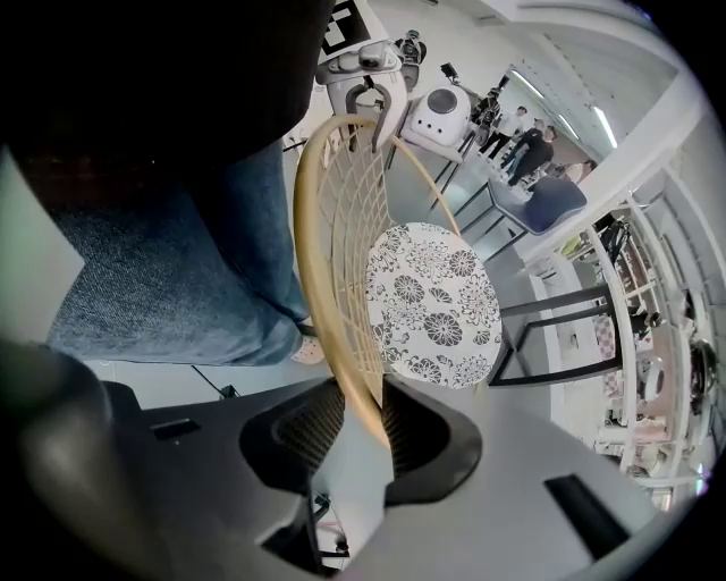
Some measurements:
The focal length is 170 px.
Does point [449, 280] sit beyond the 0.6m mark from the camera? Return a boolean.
False
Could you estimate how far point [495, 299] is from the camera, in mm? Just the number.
419
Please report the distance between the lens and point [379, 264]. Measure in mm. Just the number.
367
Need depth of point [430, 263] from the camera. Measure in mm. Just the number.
428
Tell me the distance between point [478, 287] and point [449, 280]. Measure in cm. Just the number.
9.6
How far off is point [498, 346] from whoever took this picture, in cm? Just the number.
36.3
